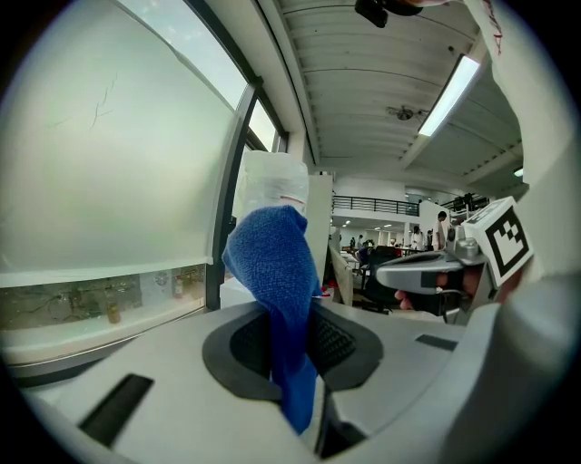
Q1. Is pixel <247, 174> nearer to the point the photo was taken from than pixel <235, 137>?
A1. yes

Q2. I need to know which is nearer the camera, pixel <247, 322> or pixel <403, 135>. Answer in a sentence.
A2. It looks like pixel <247, 322> is nearer.

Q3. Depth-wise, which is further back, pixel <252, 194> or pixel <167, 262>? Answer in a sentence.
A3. The farther one is pixel <167, 262>.

